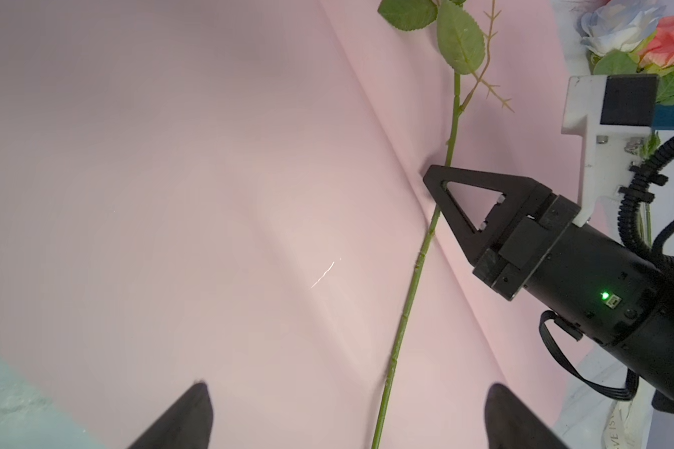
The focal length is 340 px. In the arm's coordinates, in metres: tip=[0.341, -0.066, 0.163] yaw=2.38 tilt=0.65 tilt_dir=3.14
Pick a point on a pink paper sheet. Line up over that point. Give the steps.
Pink paper sheet: pixel (165, 132)
Going straight down, the gripper lands at: (240, 288)
Gap right in the picture ≈ -0.042 m
Gap up in the picture ≈ 0.092 m
Picture right, in the arm's axes = (cos(yaw), sin(yaw)) = (cos(2.38), sin(2.38)) = (-0.724, 0.690)
Picture up, in the arm's axes = (-sin(yaw), cos(yaw)) = (-0.690, -0.724)
Move = gap right × picture right + gap up × picture up = -0.042 × (-0.724, 0.690) + 0.092 × (-0.690, -0.724) = (-0.033, -0.096) m
Target = tip + move = (0.341, -0.066) + (-0.033, -0.096) = (0.308, -0.162) m
Length of the move = √((-0.033)² + (-0.096)²) = 0.102 m
Lined up to begin with (within 0.02 m)? 0.102 ≥ 0.02, so no
